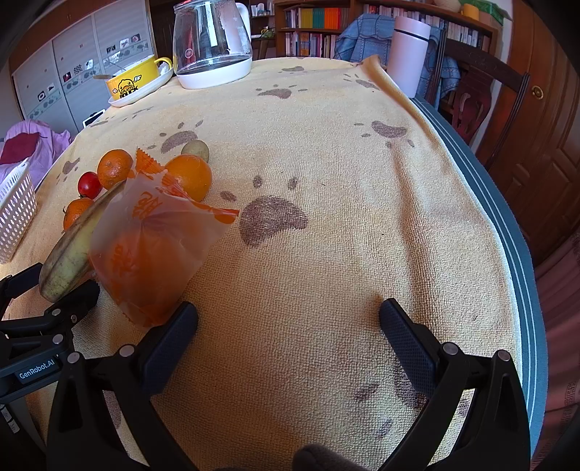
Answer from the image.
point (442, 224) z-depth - 131 millimetres.
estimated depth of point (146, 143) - 214 millimetres.
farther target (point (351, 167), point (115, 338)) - Point (351, 167).
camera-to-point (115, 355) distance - 55 millimetres.
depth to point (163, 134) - 221 millimetres.
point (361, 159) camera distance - 180 millimetres.
